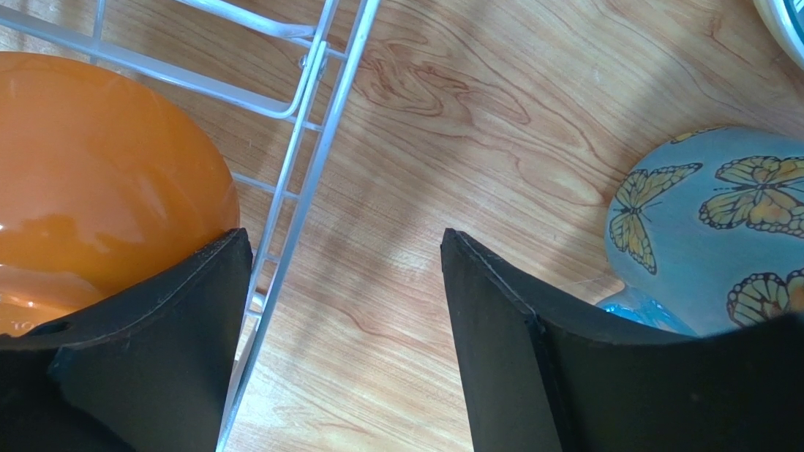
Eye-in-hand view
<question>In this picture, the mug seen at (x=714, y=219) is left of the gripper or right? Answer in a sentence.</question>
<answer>It's right for the mug seen at (x=714, y=219).</answer>
